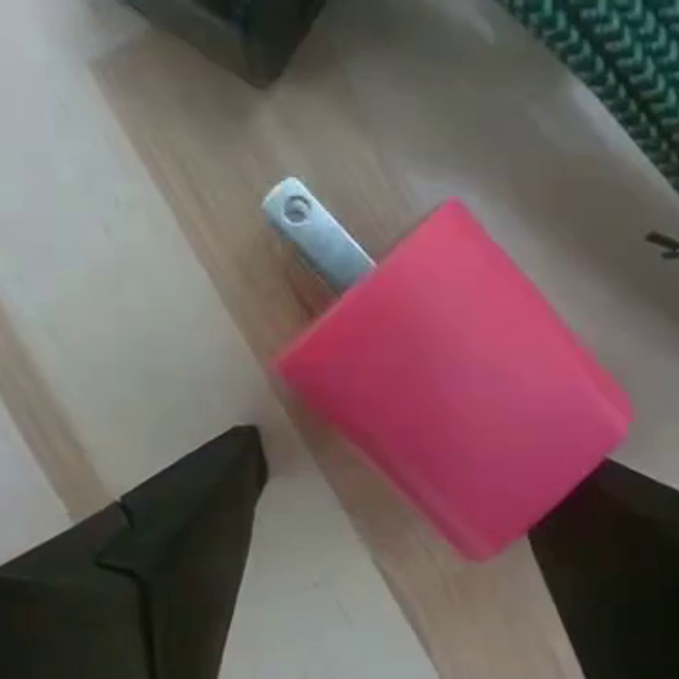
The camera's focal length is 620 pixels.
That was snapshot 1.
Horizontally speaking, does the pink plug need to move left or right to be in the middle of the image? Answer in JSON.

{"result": "left"}

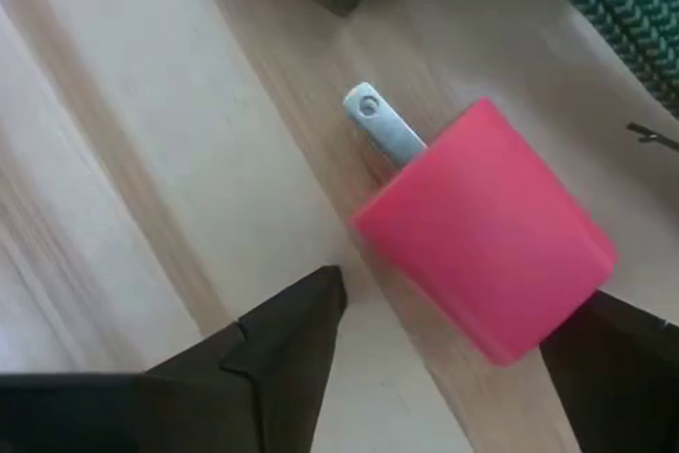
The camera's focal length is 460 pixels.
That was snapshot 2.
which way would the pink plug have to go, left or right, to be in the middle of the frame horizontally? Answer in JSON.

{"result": "left"}

